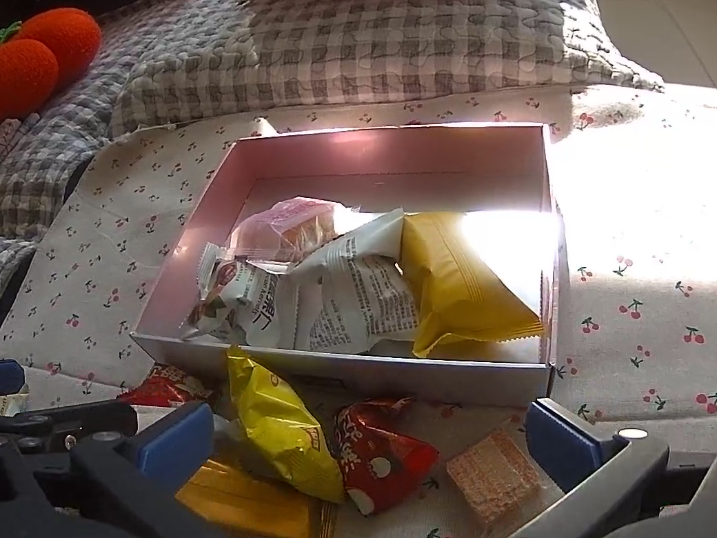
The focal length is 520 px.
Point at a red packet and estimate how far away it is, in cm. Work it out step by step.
Location: (380, 451)
Edges: (336, 416), (412, 495)
Span in the image = √((412 − 336)² + (495 − 416)²) = 110 px
True span ≈ 5.5 cm
Depth = focal length × true span / span in the image = 520 × 5.5 / 110 = 26.0 cm
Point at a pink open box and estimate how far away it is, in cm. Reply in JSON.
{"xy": [345, 363], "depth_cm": 25.9}
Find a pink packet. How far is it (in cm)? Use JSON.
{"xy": [280, 225], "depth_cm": 31.0}
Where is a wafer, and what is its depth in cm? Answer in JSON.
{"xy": [494, 472], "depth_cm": 22.6}
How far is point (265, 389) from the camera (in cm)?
25.2
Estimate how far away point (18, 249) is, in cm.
42.7
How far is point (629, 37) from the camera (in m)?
1.125
